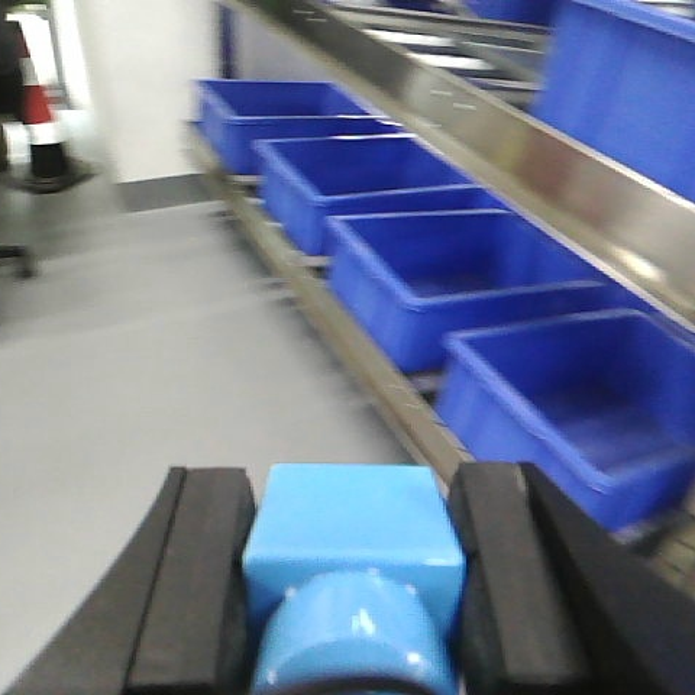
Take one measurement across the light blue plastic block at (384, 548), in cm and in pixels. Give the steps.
True size: about 3.0 cm
Edge pixels: (248, 542), (461, 552)
Size in the image = sqrt((461 - 248)^2 + (552 - 542)^2) = 213 px
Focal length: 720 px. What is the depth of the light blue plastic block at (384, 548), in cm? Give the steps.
Depth = focal length * true size / size in the image = 720 * 3.0 / 213 = 10.1 cm
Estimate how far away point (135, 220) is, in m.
2.46
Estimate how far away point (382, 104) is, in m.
1.14
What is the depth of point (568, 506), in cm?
10.1
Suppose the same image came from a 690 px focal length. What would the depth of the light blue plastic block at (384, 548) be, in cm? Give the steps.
Depth = focal length * true size / size in the image = 690 * 3.0 / 213 = 9.7 cm
